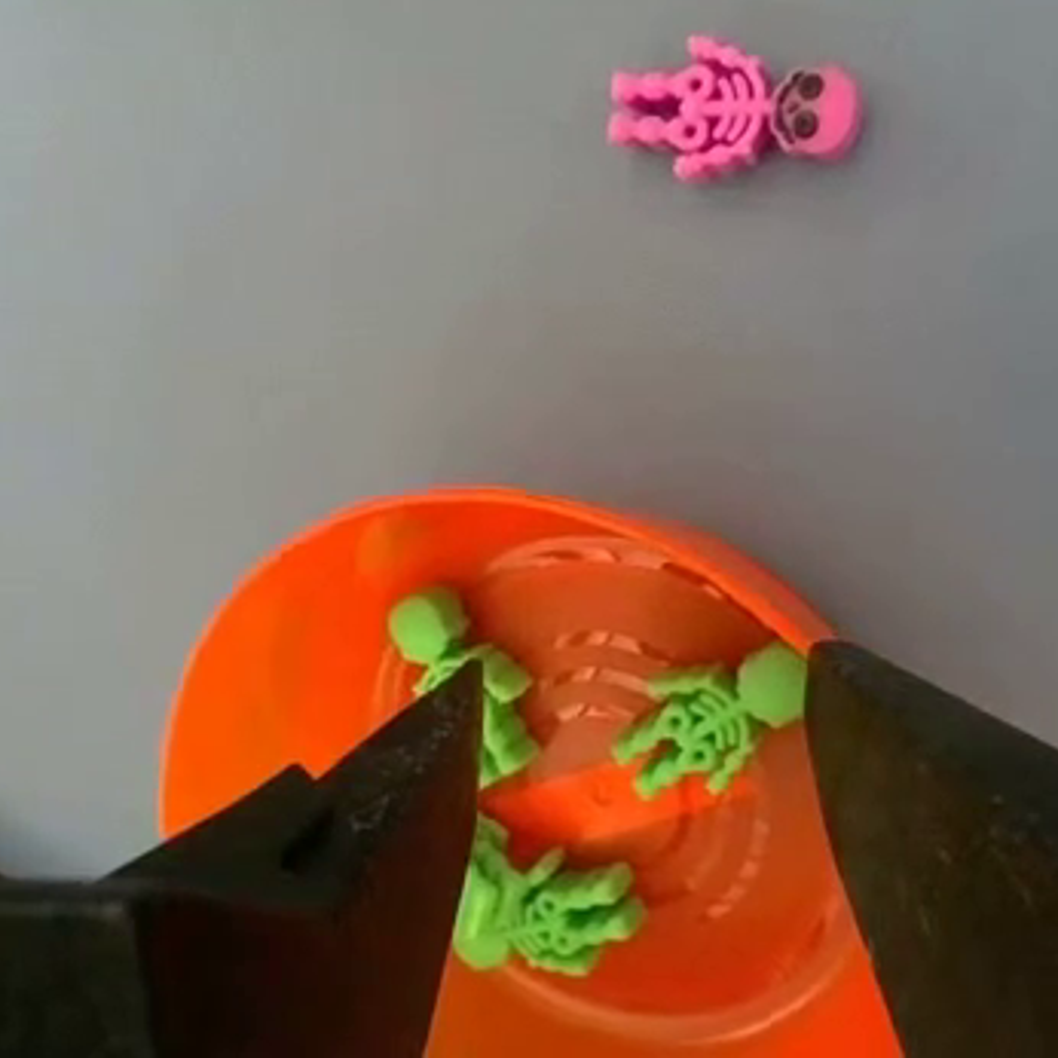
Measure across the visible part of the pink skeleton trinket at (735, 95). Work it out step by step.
Actual size ≈ 1.7 cm
Opposite edges: (735, 47), (735, 172)
Size in pixels = 172 − 47 = 125 px
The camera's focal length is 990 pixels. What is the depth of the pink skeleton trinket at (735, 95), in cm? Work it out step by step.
Distance from the camera = focal length × actual size / size in pixels = 990 × 1.7 / 125 = 13.5 cm
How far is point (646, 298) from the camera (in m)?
0.158
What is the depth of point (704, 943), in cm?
17.0
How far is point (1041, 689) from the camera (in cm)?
14.6
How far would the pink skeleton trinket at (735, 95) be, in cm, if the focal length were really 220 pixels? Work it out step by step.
Distance from the camera = focal length × actual size / size in pixels = 220 × 1.7 / 125 = 3.0 cm
